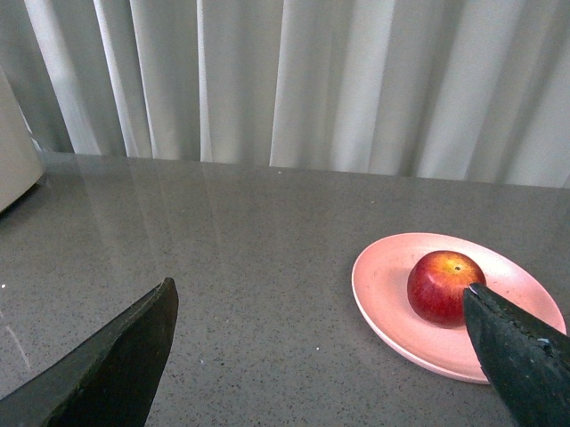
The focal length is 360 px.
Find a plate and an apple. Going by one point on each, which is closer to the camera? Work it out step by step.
Plate: at (383, 294), depth ≈ 42.7 cm
Apple: at (444, 285), depth ≈ 35.5 cm
Compare the depths: 35.5 < 42.7
Closer to the camera: apple
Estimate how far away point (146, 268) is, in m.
0.475
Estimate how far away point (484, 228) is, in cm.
56.4
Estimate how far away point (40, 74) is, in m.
0.735
